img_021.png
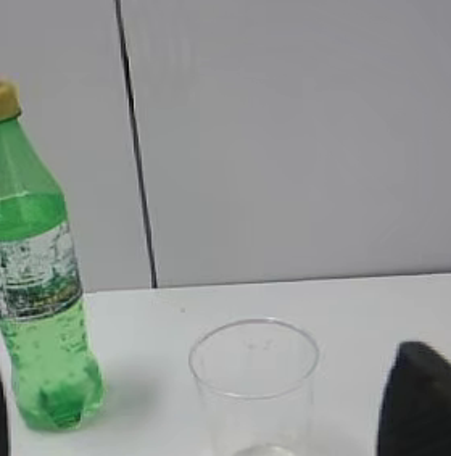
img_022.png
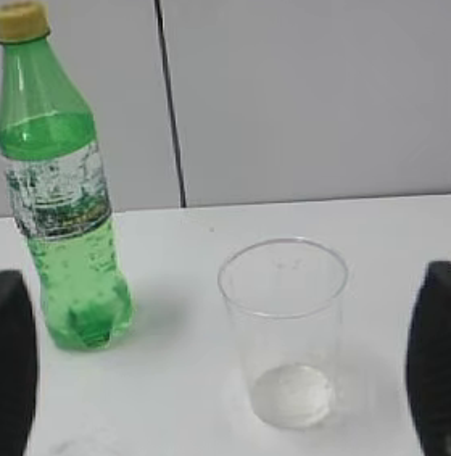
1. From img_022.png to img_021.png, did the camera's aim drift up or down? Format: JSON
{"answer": "up"}
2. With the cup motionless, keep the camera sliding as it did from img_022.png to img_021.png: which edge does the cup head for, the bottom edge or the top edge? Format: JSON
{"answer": "the bottom edge"}
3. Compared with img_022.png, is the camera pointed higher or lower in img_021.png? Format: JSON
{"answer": "higher"}
